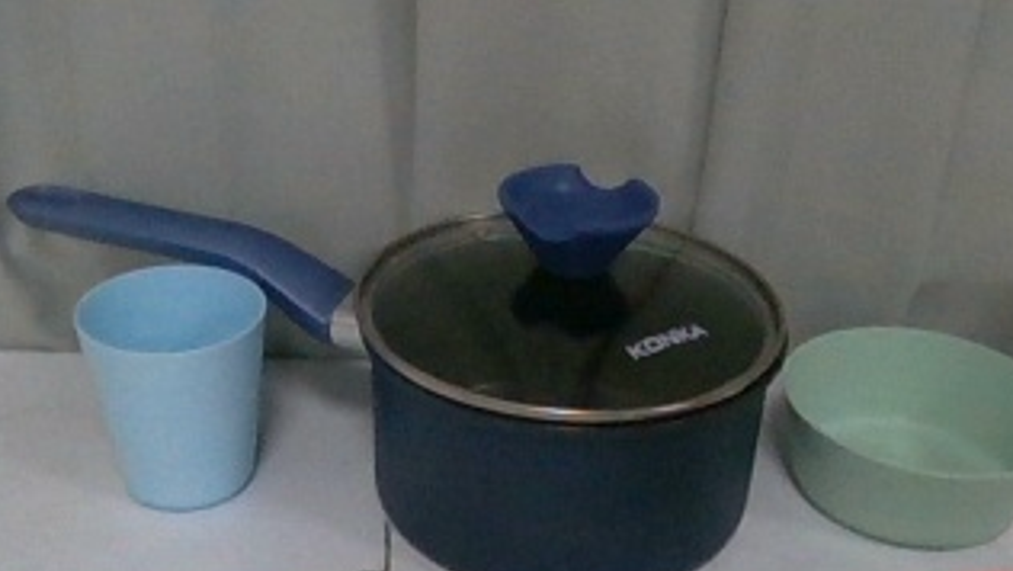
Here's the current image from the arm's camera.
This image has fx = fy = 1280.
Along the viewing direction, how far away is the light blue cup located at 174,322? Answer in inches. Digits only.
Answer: 21.9
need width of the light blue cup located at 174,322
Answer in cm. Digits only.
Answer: 6.4
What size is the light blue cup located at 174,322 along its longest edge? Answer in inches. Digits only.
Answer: 4.1
